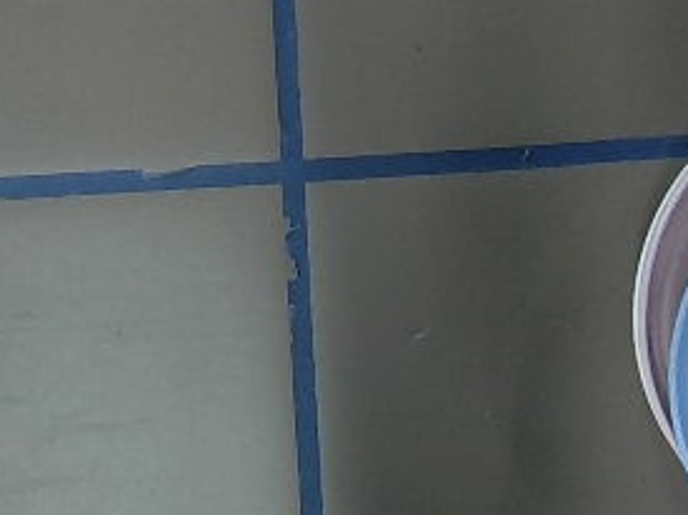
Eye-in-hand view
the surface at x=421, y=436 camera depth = 0.511 meters
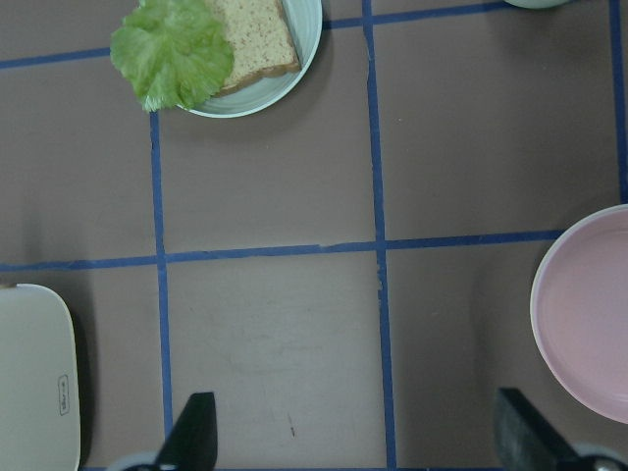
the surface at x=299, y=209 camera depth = 0.489 meters
